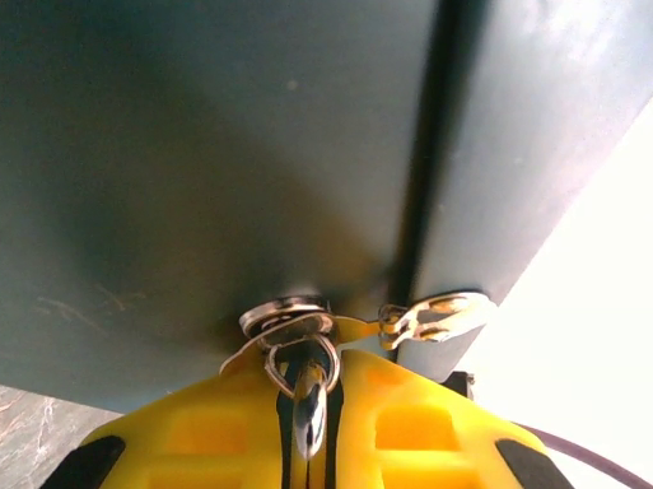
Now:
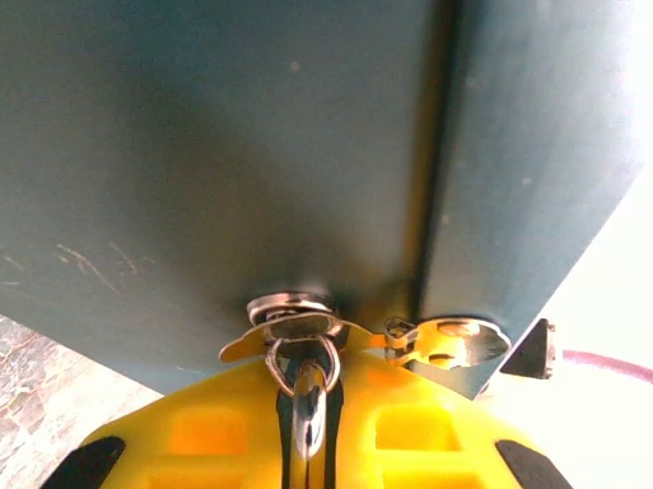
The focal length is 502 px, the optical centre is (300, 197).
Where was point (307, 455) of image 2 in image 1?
moved
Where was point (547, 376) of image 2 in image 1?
hidden
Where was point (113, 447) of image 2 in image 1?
on the gripper
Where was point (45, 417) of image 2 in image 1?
out of view
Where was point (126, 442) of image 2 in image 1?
on the gripper
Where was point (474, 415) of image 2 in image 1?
on the gripper
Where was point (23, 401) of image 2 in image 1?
out of view
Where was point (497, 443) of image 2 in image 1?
on the gripper
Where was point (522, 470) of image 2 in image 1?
on the gripper
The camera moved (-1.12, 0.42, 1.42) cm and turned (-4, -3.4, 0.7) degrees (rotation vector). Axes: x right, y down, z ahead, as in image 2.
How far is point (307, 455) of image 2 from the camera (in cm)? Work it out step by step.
In image 1: it moved, so can't triangulate
Depth ≈ 6.4 cm
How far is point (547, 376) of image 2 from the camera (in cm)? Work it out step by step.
In image 1: hidden, so can't triangulate
Depth ≈ 19.8 cm
